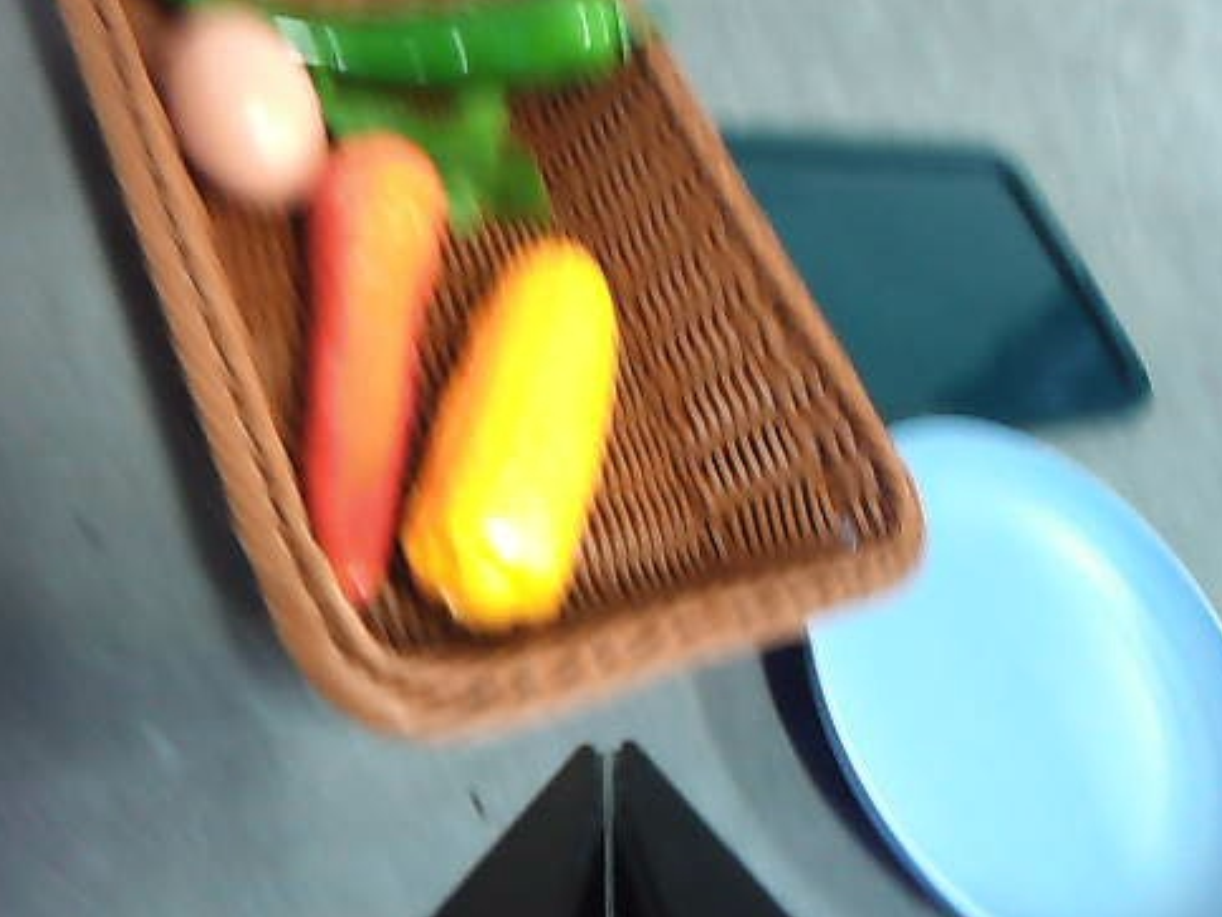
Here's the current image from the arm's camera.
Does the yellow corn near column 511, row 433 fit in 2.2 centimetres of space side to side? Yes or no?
No.
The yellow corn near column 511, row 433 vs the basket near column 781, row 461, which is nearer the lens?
The yellow corn, it seems.
